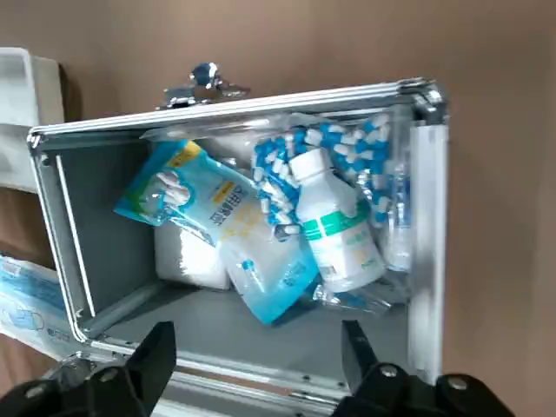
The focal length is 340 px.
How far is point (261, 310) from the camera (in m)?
0.252
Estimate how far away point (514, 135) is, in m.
0.225
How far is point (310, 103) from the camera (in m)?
0.148
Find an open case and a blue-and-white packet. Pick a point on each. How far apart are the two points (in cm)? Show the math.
Open case: pixel (104, 234), depth ≈ 26.7 cm
Blue-and-white packet: pixel (228, 208), depth ≈ 26.8 cm
Offset across the image ≈ 10.2 cm
Depth offset = 26.8 − 26.7 = 0.1 cm
Total distance = √(offset across the image² + depth offset²) = √(10.2² + 0.1²) = 10.2 cm
